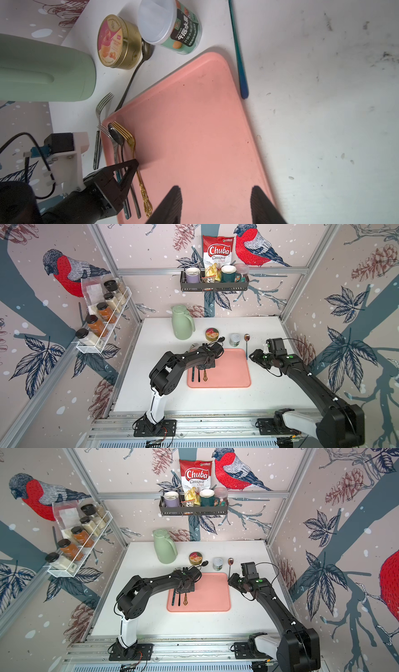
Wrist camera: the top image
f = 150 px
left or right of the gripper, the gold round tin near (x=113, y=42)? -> Hmm, left.
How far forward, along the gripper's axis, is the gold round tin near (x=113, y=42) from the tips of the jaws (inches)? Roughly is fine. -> It's 11 inches.
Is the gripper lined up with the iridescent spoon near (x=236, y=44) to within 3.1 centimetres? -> No
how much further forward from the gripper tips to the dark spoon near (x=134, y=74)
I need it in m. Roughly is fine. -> About 0.26 metres along the axis.
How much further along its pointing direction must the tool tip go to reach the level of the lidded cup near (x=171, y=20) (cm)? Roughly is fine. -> Roughly 16 centimetres ahead of the tips.
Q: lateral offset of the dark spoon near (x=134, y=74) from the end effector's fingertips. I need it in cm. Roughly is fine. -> Roughly 18 centimetres left for the dark spoon near (x=134, y=74).
